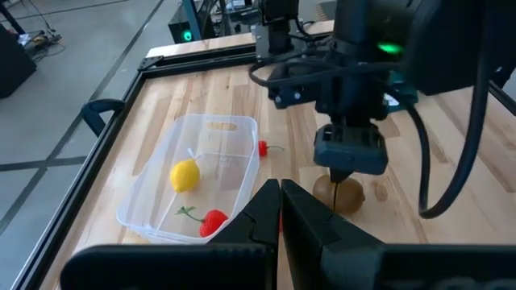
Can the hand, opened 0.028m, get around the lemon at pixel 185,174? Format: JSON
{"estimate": false}
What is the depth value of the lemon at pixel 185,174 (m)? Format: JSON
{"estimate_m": 0.416}
